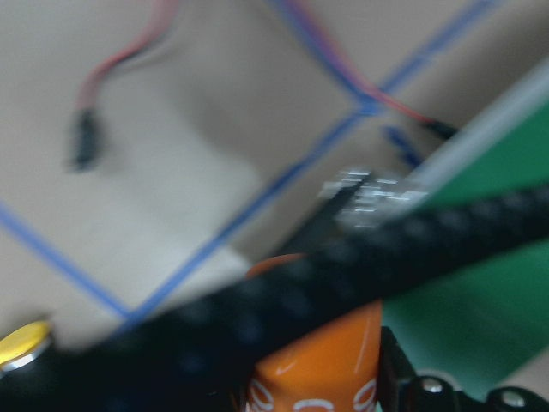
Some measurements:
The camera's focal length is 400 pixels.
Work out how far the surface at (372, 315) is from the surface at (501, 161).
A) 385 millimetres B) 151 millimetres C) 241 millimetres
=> B)
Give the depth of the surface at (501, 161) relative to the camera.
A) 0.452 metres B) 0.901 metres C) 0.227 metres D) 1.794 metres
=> C)
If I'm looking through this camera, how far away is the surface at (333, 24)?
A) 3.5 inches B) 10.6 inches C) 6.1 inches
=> B)
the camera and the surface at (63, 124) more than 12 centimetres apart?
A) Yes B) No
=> A)
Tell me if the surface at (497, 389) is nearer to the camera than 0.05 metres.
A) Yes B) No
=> B)
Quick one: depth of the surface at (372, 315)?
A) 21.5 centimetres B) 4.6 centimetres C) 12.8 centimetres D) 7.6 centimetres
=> C)
